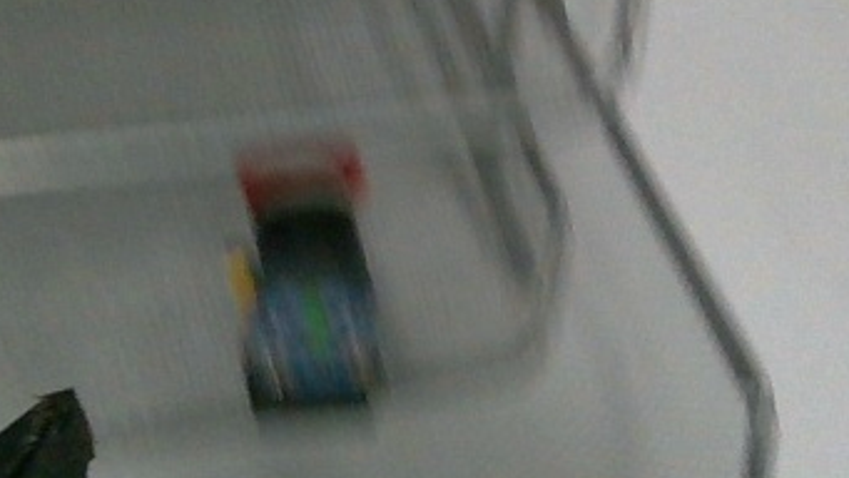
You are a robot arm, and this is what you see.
the blurred button located at (307, 292) left/right of gripper: left
the blurred button located at (307, 292) depth along approach from the gripper tips: 14.7 cm
